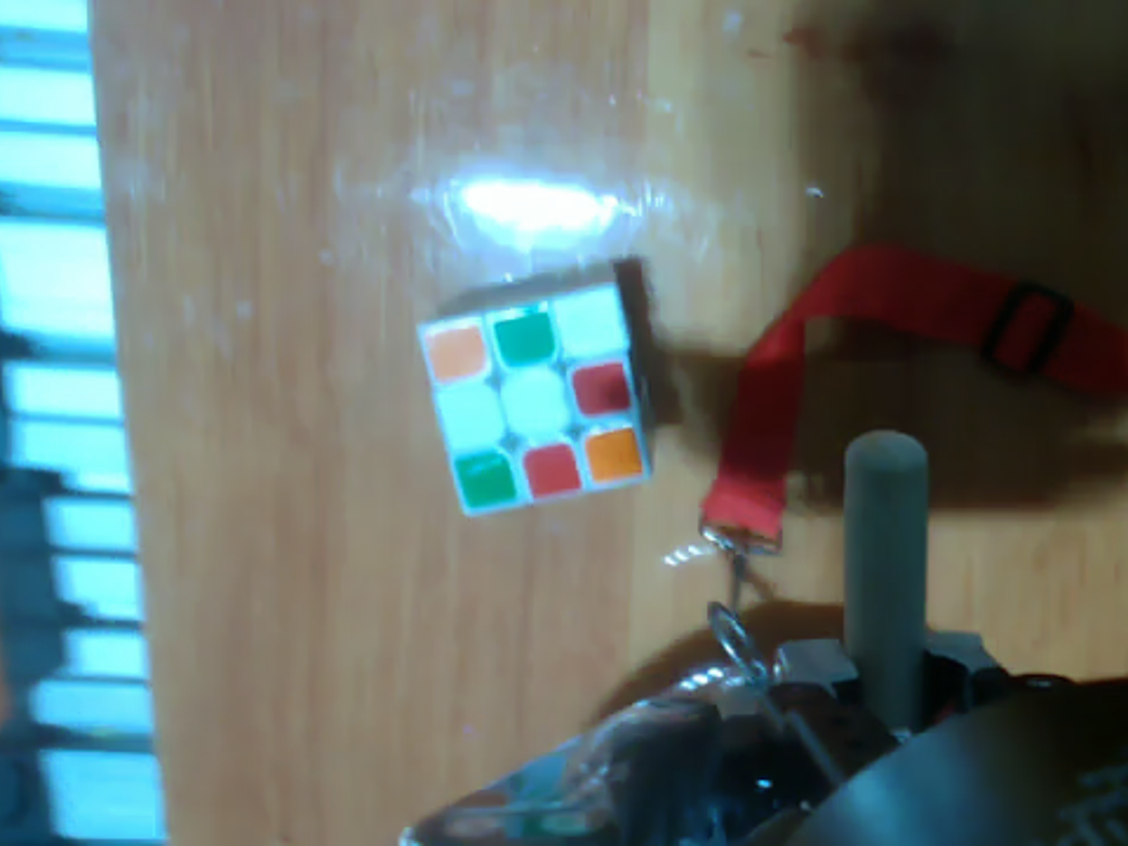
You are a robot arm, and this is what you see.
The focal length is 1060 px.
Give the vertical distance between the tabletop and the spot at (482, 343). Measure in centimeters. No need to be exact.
It's 6 cm up.
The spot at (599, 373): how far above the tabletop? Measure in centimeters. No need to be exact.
Its height is 6 cm.
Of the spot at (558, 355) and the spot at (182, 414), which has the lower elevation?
The spot at (182, 414) is lower.
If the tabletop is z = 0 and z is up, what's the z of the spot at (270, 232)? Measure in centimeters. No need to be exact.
It's 0 cm up.
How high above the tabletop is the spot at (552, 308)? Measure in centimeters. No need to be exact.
Its height is 6 cm.
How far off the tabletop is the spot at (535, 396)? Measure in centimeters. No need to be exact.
Its height is 6 cm.
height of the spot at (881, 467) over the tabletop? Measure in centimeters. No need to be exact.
It's 19 cm up.
